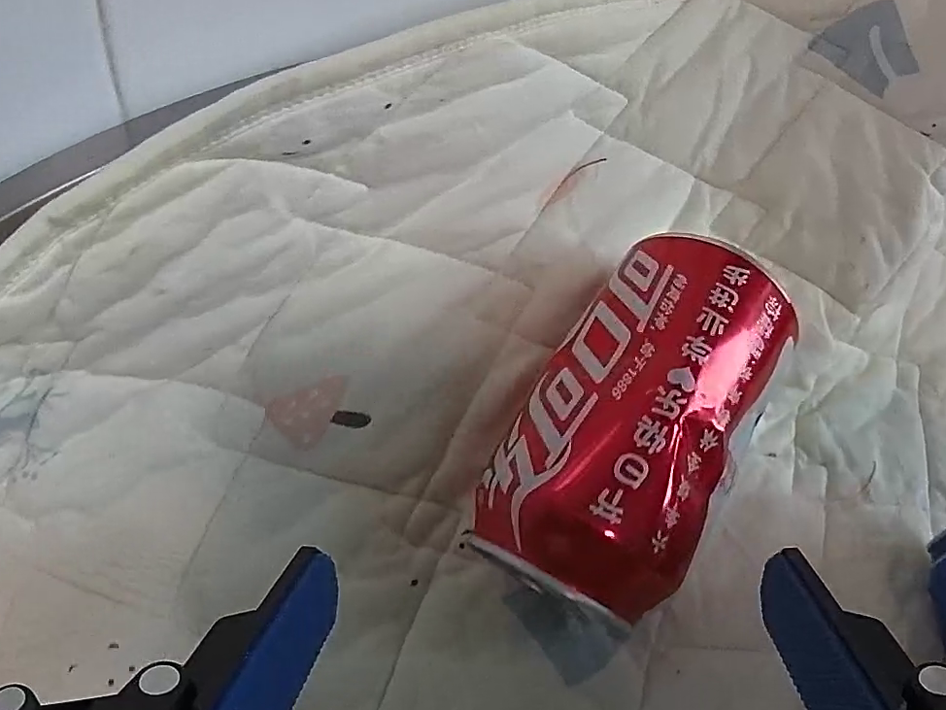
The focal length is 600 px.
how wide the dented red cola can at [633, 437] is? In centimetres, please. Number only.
5.6
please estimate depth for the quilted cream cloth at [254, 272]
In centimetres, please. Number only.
16.0
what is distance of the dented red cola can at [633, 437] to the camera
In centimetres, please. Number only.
14.3
